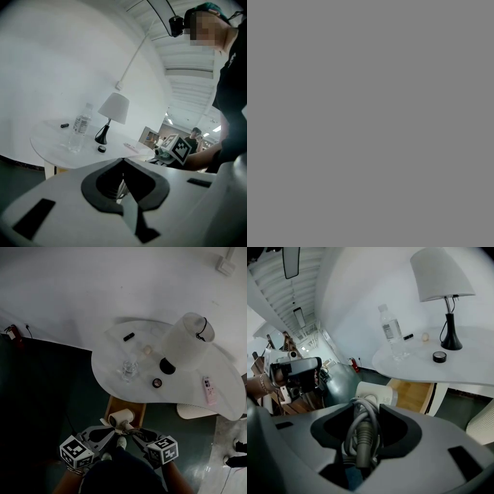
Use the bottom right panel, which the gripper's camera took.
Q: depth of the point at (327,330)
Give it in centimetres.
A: Roughly 203 centimetres
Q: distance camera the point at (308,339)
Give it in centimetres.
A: Roughly 308 centimetres
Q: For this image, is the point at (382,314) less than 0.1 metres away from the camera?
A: Nope
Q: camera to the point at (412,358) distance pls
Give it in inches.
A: Roughly 11 inches
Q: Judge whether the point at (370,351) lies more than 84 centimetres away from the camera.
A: Yep
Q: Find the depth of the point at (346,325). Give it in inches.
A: Roughly 49 inches
